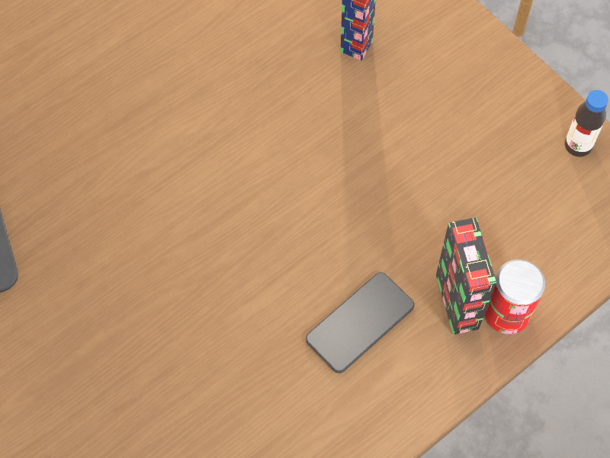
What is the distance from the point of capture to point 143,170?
1.710 metres

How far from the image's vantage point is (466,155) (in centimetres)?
171.6

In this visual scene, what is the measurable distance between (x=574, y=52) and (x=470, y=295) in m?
1.391

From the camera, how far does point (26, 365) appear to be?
1578 mm

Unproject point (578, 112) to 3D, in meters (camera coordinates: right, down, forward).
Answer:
(0.401, -0.171, 1.636)

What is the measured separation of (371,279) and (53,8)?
709 mm

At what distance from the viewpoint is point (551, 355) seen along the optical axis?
2.352 m

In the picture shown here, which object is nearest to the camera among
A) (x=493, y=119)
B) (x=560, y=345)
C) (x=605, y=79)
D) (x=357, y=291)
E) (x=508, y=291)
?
(x=508, y=291)

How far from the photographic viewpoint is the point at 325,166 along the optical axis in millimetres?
1710

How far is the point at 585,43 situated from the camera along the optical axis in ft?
8.825

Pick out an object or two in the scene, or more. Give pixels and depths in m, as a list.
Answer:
- can [515, 296]: 1.483 m
- bottle [587, 124]: 1.629 m

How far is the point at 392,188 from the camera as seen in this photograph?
169.2cm

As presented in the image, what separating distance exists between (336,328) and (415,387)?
0.453 feet

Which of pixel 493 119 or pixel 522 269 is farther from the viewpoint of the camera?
pixel 493 119

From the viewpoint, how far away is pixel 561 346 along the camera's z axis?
2.360 meters

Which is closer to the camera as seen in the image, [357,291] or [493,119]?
[357,291]

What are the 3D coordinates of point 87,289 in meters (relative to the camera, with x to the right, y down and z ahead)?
(-0.317, 0.088, 1.626)

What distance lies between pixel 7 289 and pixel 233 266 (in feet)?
1.085
